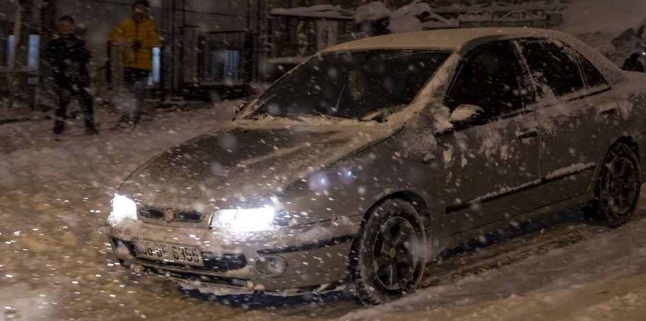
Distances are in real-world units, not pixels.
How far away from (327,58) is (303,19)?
1077 centimetres

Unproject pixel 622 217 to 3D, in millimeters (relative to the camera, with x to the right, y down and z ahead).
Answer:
(2388, 450, 7422)

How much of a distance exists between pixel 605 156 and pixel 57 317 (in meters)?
4.26

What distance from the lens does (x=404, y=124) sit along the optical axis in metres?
5.70

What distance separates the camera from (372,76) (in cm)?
646

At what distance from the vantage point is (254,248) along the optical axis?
5100mm

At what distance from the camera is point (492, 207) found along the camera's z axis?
619cm

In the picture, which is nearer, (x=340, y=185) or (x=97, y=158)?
(x=340, y=185)

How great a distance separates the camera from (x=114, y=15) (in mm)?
22004

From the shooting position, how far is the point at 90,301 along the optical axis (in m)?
5.77

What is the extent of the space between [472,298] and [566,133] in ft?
6.03

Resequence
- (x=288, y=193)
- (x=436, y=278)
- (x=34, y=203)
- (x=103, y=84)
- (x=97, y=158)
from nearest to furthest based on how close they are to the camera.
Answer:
1. (x=288, y=193)
2. (x=436, y=278)
3. (x=34, y=203)
4. (x=97, y=158)
5. (x=103, y=84)

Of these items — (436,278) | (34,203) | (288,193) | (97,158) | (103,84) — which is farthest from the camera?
(103,84)

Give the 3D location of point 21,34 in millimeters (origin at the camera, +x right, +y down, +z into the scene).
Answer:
(-5423, -2270, 16705)

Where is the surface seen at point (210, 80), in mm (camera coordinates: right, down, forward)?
(-2110, -1511, 17508)

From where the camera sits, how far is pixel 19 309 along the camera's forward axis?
553cm

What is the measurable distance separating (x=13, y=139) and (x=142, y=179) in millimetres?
7632

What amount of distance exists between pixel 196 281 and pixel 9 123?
983 cm

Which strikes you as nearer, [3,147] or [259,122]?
[259,122]

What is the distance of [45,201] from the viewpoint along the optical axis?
8286 millimetres

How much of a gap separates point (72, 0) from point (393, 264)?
680 inches

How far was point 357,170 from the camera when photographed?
533 cm
